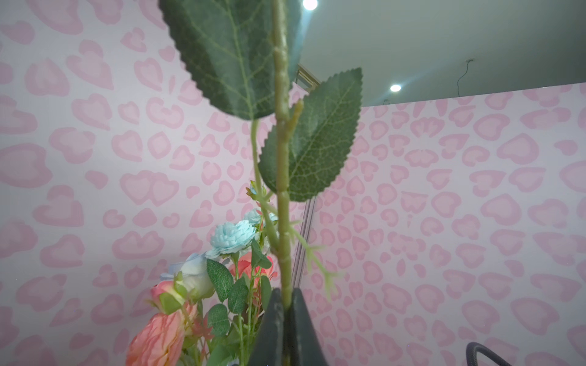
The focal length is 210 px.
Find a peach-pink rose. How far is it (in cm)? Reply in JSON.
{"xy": [155, 346], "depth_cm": 19.0}
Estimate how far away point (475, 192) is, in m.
0.574
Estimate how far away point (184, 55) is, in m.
0.068
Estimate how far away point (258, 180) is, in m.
0.084
